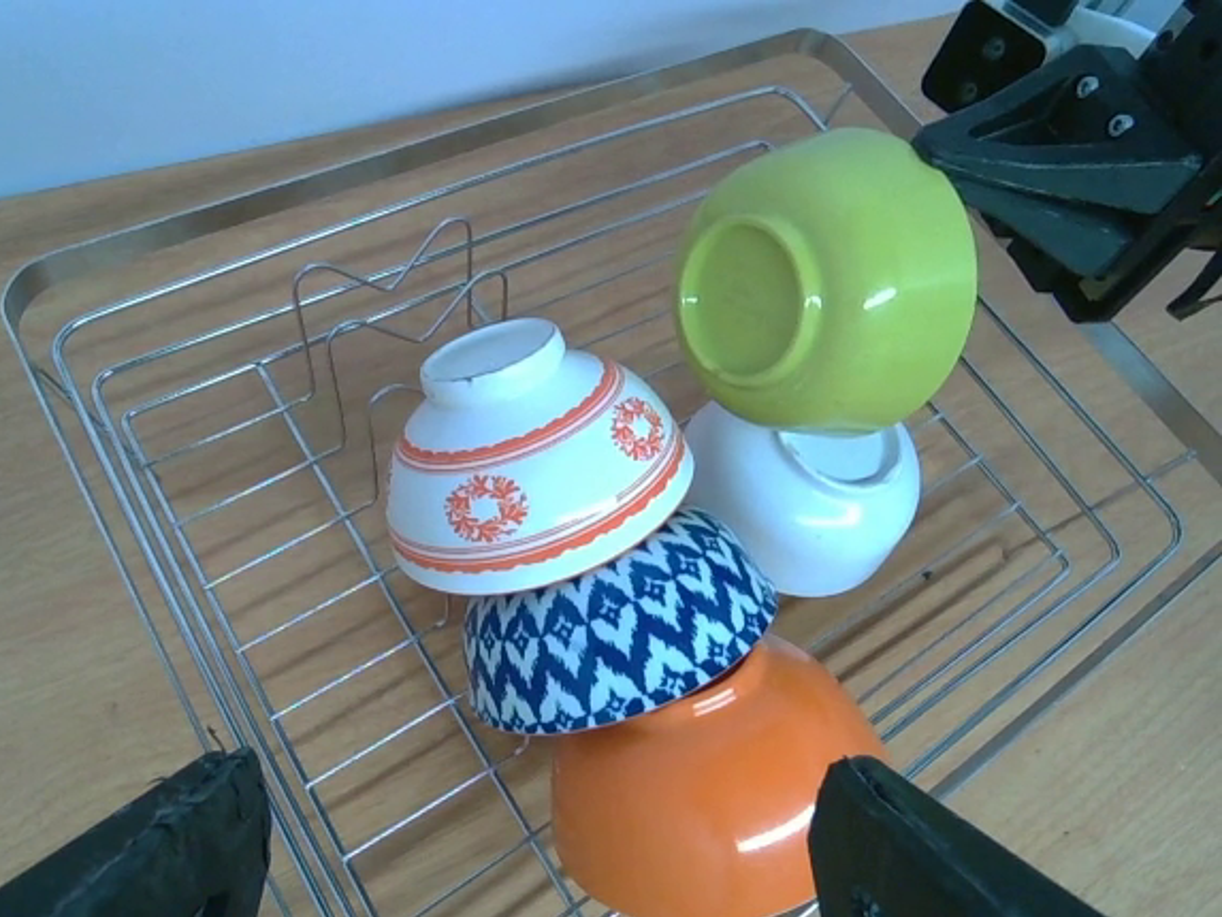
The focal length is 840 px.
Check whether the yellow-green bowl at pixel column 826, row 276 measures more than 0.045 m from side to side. yes
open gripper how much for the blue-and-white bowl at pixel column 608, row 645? Somewhere near 0.044 m.
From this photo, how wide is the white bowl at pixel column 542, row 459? I'd put it at 0.097 m.
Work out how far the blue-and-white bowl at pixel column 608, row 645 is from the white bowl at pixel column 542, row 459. Close to 0.059 m.
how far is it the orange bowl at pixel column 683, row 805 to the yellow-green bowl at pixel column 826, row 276 Somewhere around 0.164 m.
